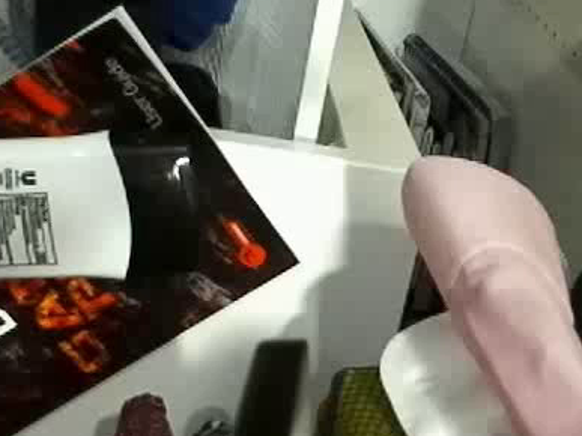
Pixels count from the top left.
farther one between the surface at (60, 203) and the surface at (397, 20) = surface at (397, 20)
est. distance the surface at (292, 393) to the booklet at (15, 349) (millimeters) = 422
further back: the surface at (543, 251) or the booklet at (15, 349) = booklet at (15, 349)
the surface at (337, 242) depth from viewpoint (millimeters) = 529
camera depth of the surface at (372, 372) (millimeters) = 448
